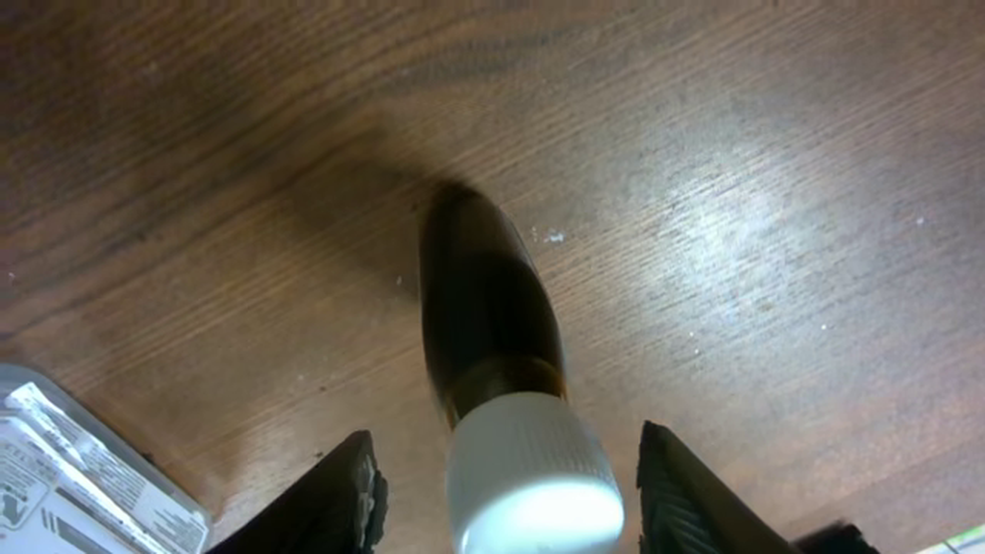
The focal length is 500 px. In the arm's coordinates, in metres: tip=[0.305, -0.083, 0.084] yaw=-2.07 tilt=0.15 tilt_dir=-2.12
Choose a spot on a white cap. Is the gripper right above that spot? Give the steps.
White cap: at (534, 500)
Spot straight below the gripper: (487, 458)
Offset right in the image ≈ 0.005 m
Offset up in the image ≈ 0.008 m, after correcting for the viewing angle (in raw pixels, the point is below the landing spot)
Image right, in the arm's axes = (cos(yaw), sin(yaw)) = (cos(-2.07), sin(-2.07)) = (-0.479, -0.878)
Image up, in the arm's axes = (-sin(yaw), cos(yaw)) = (0.878, -0.479)
Move = offset right × image right + offset up × image up = 0.005 × (-0.479, -0.878) + 0.008 × (0.878, -0.479) = (0.005, -0.008) m
Goal = tip + move = (0.305, -0.083) + (0.005, -0.008) = (0.310, -0.091) m
Distance to move = √(0.005² + (-0.008)²) = 0.009 m
Lined up (within 0.02 m)? 0.009 < 0.02, so yes
